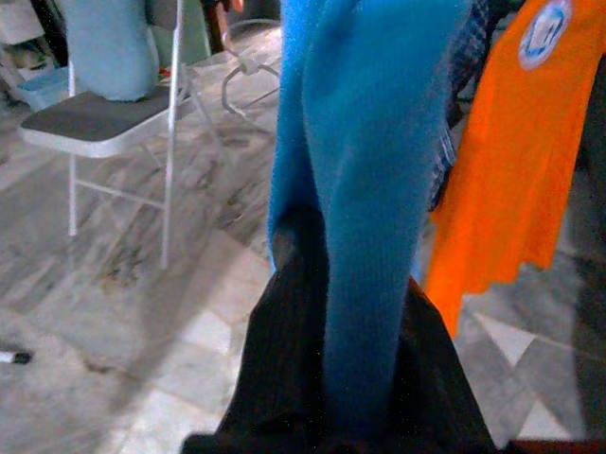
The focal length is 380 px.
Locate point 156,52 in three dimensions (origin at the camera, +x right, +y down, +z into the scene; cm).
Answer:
(-39.9, -46.6, 103.8)

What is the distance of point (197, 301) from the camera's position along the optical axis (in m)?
1.009

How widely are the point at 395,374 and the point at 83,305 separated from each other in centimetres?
117.3

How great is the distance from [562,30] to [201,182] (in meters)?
1.184

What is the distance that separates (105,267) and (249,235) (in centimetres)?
43.5

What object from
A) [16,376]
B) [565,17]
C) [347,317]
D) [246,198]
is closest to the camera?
[347,317]

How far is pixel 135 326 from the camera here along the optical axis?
0.975m

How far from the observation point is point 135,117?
3.295ft

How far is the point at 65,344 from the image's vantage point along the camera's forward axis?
963 mm

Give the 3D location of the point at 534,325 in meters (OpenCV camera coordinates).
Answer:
(0.564, 0.251, 0.928)

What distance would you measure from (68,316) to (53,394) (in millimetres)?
211

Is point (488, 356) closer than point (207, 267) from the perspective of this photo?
Yes

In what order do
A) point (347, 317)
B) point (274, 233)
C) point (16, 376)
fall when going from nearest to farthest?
point (347, 317), point (274, 233), point (16, 376)

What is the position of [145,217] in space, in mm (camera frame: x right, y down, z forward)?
(-529, -20, 1280)

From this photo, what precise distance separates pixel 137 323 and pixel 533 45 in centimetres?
99.2

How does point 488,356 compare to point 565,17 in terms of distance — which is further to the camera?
point 488,356

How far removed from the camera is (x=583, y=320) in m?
0.932

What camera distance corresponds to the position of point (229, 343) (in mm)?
913

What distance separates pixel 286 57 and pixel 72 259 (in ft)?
4.261

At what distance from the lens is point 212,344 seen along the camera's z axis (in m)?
0.916

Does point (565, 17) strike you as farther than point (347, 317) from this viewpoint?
Yes

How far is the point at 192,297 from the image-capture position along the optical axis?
3.349ft

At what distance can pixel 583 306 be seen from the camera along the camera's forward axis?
0.961m
